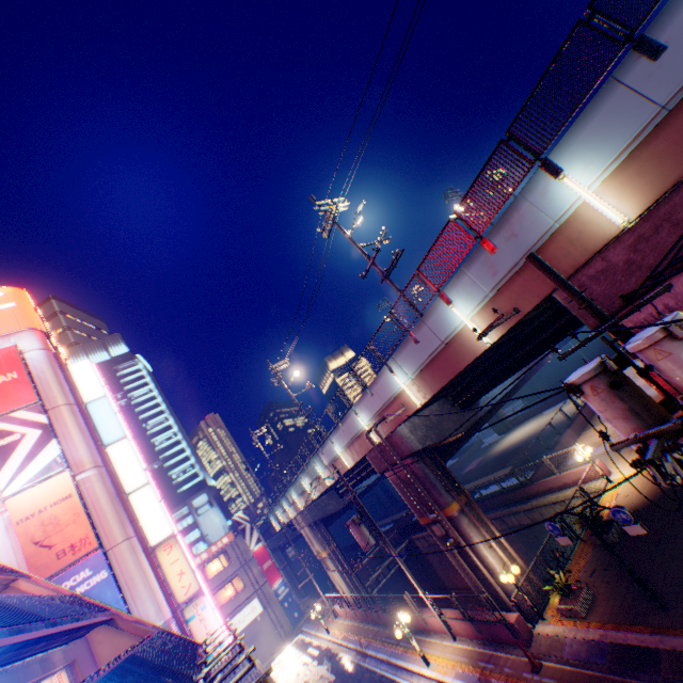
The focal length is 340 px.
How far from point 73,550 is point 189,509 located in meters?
55.3

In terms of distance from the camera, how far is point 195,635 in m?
18.0

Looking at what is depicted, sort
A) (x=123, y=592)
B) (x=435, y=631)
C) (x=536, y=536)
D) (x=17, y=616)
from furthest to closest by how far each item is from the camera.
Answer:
(x=536, y=536), (x=435, y=631), (x=123, y=592), (x=17, y=616)

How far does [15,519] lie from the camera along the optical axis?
1650 centimetres

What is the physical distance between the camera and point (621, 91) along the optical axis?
23.8 ft

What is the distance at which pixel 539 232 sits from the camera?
9.41 metres

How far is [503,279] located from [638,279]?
3509 mm

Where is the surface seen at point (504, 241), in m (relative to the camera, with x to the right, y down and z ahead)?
(4.86, -2.98, 10.20)

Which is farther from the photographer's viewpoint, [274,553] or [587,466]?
[274,553]

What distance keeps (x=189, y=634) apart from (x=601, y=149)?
2552 centimetres

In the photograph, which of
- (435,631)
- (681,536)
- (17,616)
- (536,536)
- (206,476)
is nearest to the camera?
(17,616)

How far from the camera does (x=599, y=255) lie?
7.94m

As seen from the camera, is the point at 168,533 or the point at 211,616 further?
the point at 168,533

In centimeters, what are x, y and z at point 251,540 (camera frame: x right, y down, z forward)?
(-1111, 2451, 4206)

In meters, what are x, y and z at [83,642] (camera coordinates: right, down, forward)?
(-9.33, 10.92, 12.37)

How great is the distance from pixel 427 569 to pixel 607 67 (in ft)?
142

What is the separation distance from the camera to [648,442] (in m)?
5.68

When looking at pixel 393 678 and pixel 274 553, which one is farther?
pixel 274 553

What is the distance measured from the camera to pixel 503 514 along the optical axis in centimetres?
2589

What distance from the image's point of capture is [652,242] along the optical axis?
7176 mm

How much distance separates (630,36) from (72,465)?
2758cm

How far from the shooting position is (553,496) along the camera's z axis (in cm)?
2181

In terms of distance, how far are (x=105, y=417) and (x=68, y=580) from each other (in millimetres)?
9496
